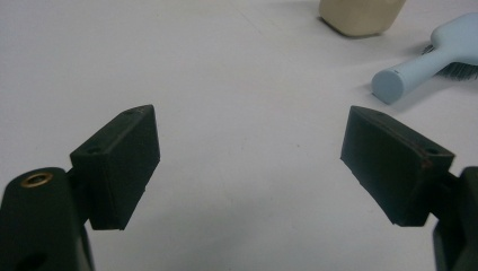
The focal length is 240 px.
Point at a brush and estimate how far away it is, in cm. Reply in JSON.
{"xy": [452, 50], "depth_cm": 24.4}
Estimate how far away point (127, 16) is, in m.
0.288
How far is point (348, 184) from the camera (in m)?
0.161
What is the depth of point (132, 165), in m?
0.081
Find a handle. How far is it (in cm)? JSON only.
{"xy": [397, 80], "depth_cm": 20.7}
